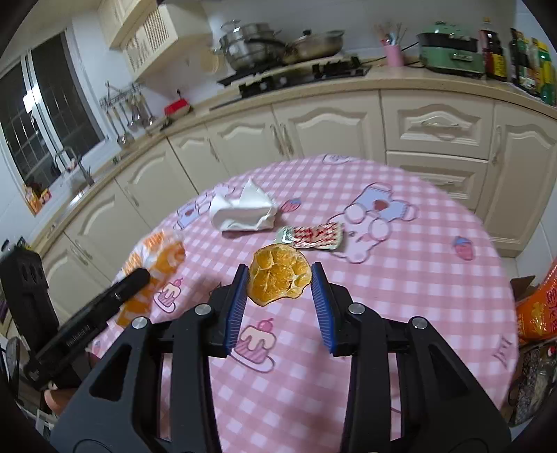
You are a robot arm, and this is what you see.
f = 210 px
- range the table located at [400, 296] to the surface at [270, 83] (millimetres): 912
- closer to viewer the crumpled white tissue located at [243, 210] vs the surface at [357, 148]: crumpled white tissue located at [243, 210]
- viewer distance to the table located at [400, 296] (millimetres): 158
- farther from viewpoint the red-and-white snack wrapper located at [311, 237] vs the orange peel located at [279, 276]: red-and-white snack wrapper
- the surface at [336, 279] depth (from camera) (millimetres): 195
